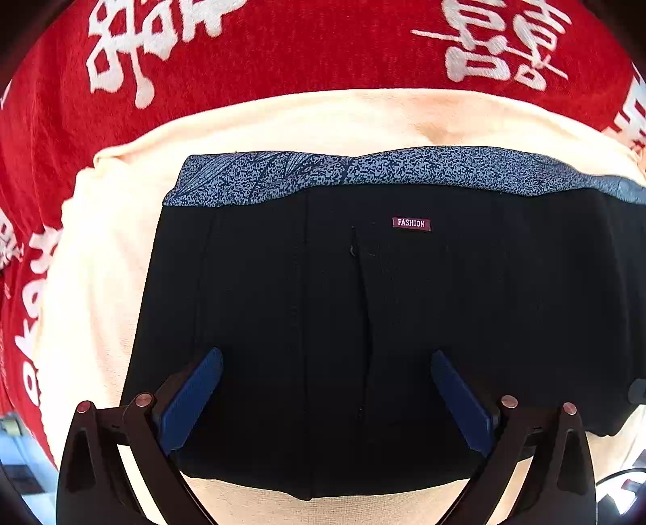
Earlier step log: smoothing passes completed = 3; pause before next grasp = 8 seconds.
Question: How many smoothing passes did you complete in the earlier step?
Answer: I completed 3 smoothing passes.

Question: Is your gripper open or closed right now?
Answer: It is open.

Question: Could you estimate how far the blue speckled waistband at [404, 168] is from the camera (inches)? Digits only.
Answer: 5.7

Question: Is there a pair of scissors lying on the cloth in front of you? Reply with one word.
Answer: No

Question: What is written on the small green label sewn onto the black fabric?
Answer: The small label is actually dark red or maroon, not green, and it reads FASHION.

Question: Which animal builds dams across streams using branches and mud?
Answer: The beaver

